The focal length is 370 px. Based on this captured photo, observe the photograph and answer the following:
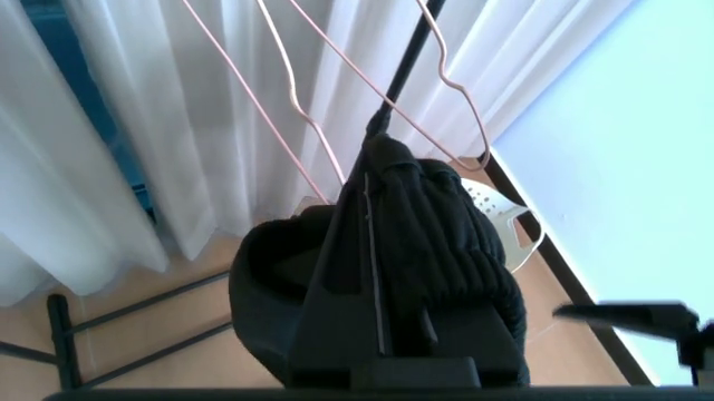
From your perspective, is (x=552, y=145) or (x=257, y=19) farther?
(x=552, y=145)

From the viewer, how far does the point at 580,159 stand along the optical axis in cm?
134.4

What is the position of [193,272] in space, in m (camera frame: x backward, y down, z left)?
(-1.225, 0.245, 0.541)

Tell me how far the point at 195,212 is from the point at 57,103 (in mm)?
522

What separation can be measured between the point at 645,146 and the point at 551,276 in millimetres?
667

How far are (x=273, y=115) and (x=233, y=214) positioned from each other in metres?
0.39

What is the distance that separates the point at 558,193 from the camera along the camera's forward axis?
1.46 m

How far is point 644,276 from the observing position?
4.183ft

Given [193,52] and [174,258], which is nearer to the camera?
[193,52]

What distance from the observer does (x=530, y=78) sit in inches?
50.72

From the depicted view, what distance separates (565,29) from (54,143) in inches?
51.84

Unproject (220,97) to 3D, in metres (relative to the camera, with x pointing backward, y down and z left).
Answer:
(-0.695, -0.196, 0.255)

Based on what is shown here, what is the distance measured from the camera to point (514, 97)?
137.7cm

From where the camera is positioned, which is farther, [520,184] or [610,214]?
[520,184]

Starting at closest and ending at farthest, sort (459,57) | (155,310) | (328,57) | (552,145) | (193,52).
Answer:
(193,52) → (328,57) → (459,57) → (155,310) → (552,145)

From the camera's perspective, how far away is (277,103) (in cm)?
85.2

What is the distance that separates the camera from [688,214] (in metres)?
1.11

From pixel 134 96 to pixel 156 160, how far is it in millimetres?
178

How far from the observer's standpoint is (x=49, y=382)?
39.14 inches

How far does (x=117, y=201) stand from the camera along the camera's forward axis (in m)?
0.80

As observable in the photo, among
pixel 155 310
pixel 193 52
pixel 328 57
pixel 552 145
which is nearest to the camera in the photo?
pixel 193 52

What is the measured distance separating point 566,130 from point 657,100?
0.977 ft

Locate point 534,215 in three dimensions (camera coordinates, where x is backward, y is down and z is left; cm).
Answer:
(-158.7, 6.8, -78.9)
